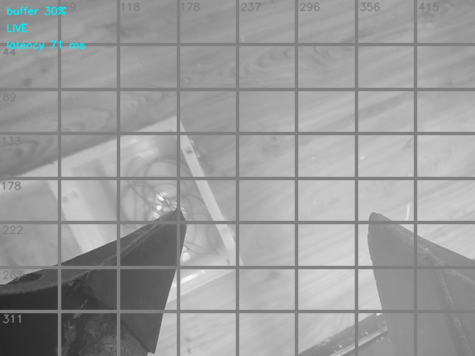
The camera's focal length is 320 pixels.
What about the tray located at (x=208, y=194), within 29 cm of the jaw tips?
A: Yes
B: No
A: Yes
